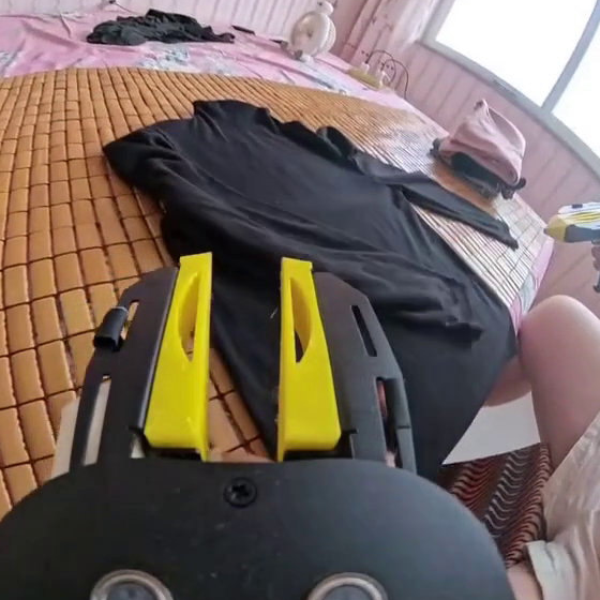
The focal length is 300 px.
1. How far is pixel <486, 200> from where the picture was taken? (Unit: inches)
36.5 in
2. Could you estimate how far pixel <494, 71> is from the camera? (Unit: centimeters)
160.3 cm
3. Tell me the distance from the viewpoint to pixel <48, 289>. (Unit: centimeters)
21.5 cm
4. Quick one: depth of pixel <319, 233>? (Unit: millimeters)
411 mm
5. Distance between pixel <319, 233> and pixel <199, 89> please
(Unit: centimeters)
53.8 cm
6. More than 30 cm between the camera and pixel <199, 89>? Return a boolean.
True
